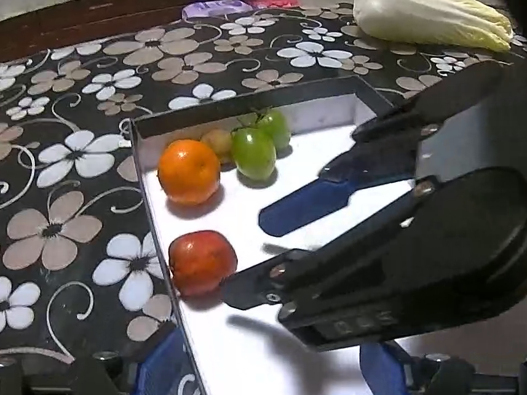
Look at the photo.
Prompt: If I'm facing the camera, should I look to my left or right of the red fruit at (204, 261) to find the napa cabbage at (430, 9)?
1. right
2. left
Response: 2. left

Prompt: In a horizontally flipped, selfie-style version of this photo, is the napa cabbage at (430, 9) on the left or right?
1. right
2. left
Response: 2. left

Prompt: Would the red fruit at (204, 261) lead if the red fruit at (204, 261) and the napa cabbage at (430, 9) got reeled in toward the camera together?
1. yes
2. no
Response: 1. yes

